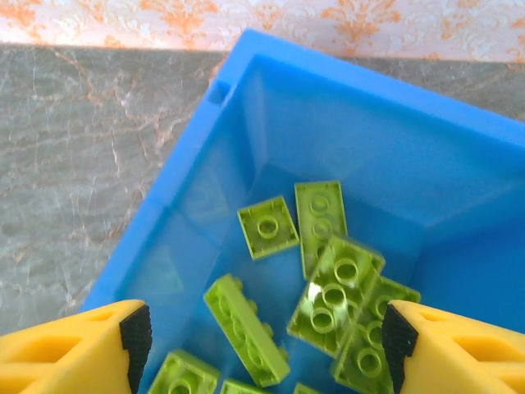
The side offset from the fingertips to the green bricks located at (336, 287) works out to 4 centimetres to the right.
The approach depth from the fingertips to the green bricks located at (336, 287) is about 8 centimetres.
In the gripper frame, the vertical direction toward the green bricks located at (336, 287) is down.
